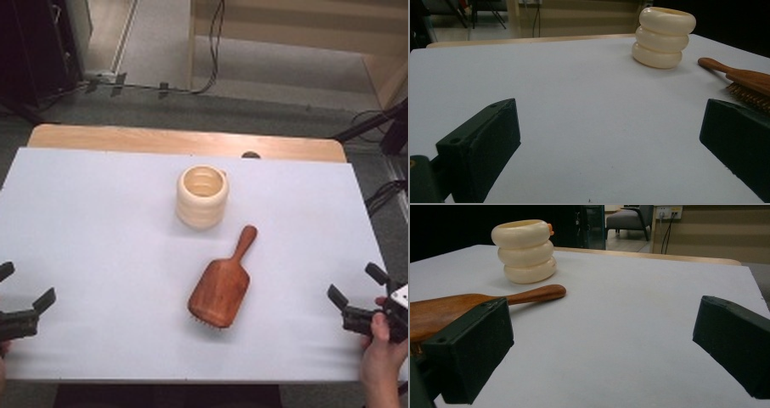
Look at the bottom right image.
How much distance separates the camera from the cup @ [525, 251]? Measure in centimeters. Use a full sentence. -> Seen from the camera, the cup @ [525, 251] lies at a depth of 31.4 cm.
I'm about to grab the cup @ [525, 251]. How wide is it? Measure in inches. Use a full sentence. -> The width across the cup @ [525, 251] works out to 3.8 in.
